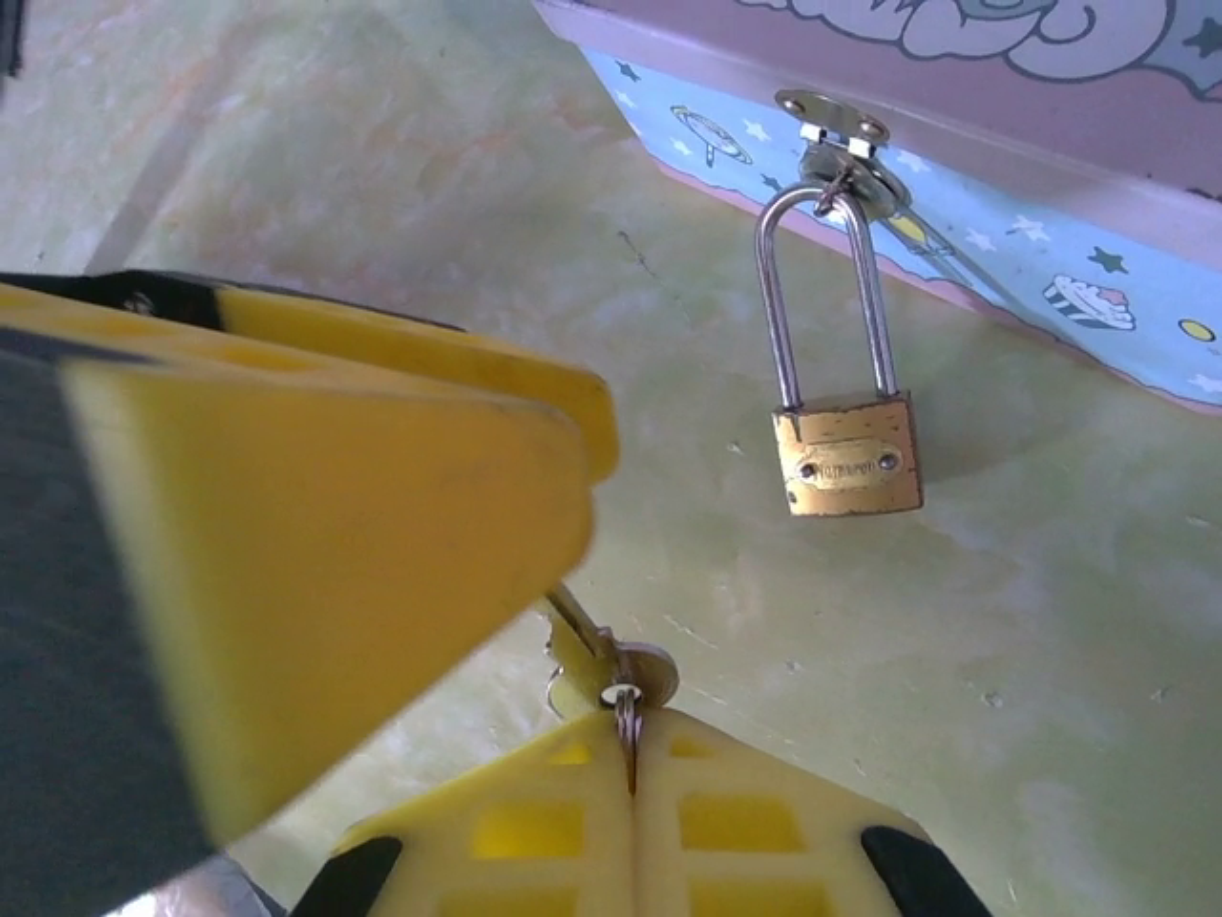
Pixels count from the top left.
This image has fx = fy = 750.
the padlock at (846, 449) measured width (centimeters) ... 2.6
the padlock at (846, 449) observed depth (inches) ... 6.4
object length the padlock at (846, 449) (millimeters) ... 72
